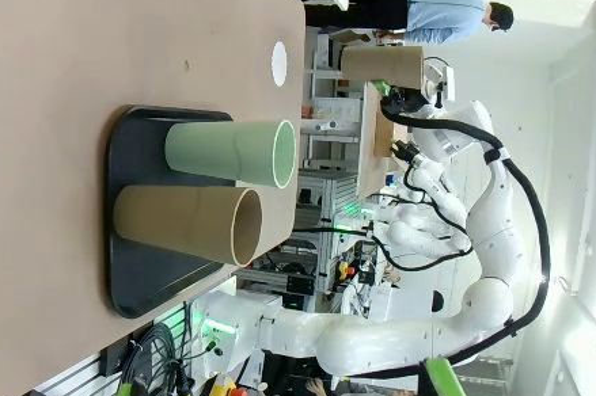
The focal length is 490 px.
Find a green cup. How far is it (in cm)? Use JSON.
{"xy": [254, 152], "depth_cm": 58.1}
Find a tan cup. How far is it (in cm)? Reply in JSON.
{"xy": [205, 223], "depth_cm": 50.1}
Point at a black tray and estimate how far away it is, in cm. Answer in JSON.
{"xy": [145, 277], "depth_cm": 64.2}
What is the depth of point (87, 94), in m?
0.489
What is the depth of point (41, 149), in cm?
43.9
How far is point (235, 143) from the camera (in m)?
0.594
